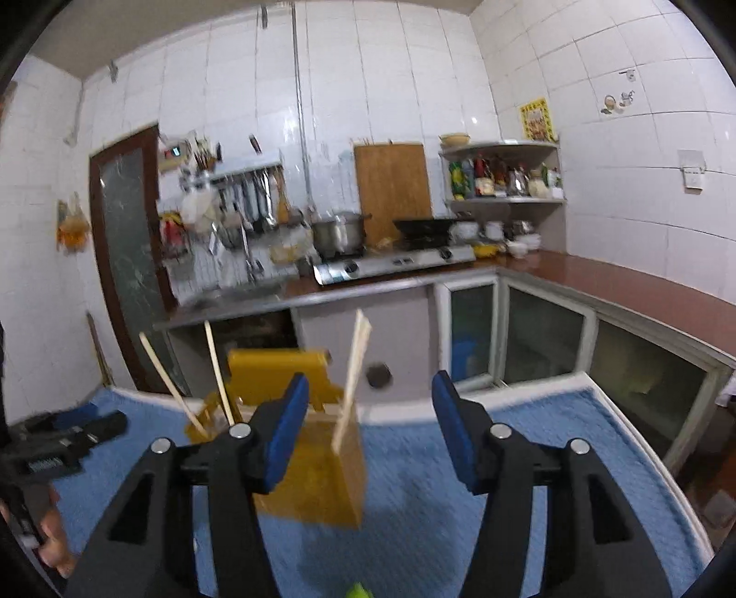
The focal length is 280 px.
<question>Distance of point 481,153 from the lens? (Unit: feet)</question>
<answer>4.6 ft</answer>
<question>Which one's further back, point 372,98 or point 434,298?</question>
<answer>Point 372,98</answer>
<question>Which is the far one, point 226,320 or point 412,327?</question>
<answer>Point 412,327</answer>
